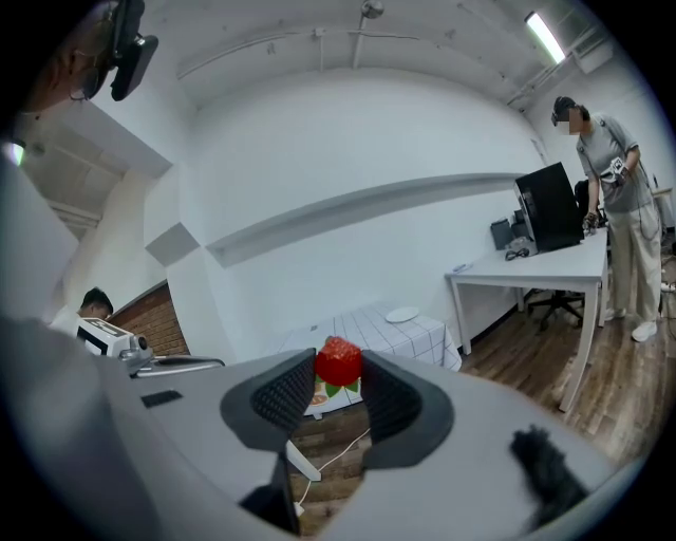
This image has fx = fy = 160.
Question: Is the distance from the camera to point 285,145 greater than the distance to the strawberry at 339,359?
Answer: yes

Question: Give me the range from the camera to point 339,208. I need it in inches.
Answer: Close to 42.0 in.

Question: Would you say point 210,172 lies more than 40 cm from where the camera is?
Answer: yes

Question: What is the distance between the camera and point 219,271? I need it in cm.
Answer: Maybe 94.5 cm.

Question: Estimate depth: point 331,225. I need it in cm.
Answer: I'd estimate 106.2 cm.

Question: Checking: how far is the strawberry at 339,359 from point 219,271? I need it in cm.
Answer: Best guess: 119.0 cm.

